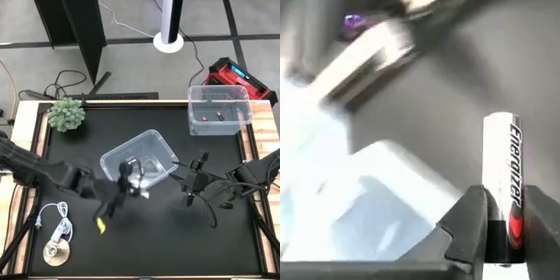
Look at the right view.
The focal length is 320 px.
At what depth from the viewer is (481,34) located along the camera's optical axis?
446 millimetres

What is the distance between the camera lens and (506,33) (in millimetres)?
417

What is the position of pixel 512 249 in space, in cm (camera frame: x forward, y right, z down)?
(8.7, 2.7, 3.1)

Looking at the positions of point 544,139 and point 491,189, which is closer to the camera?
point 491,189

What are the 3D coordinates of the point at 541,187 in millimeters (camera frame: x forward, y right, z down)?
(307, 123, 47)

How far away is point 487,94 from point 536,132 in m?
0.091

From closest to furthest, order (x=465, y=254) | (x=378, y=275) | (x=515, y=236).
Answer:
(x=378, y=275) → (x=465, y=254) → (x=515, y=236)

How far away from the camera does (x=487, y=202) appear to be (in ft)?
0.313

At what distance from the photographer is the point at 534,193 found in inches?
3.63

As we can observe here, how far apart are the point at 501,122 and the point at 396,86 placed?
0.390m

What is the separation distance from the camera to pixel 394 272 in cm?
3.6

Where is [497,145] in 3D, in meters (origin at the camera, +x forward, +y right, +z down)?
(0.100, 0.025, 0.002)

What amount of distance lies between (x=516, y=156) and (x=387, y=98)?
393 millimetres

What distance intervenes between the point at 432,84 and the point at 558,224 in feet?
1.289

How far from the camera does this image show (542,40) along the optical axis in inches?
14.70

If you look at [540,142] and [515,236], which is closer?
[515,236]

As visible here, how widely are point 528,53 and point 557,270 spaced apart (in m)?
0.359

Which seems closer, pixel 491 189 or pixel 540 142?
pixel 491 189

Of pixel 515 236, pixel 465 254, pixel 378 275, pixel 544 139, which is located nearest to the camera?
pixel 378 275

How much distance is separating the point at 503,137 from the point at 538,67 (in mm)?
299

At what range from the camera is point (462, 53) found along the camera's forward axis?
1.476 feet

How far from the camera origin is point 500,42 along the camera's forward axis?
1.371 ft

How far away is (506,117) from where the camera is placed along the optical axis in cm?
10.4
